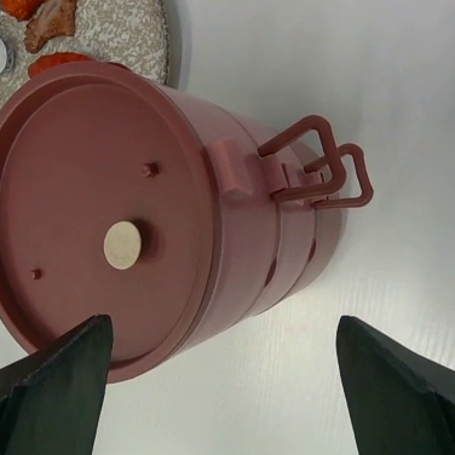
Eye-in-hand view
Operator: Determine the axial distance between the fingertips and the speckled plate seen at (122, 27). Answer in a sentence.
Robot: In the pointing direction, the distance still to close between the jaws and the speckled plate is 0.392 m.
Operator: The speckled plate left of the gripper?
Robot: Yes
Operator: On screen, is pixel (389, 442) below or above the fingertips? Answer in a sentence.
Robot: Pixel (389, 442) appears below the fingertips in the image.
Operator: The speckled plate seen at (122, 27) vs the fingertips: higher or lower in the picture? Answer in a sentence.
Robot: The speckled plate seen at (122, 27) is higher in the picture.
